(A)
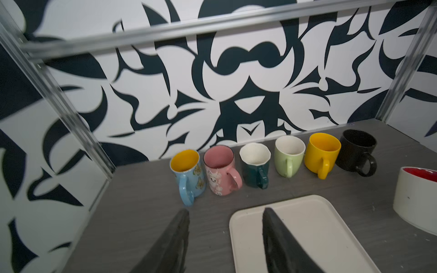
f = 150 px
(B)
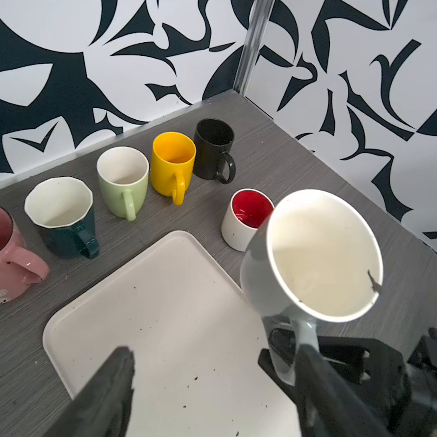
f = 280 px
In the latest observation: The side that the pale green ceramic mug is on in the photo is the left.
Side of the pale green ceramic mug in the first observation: right.
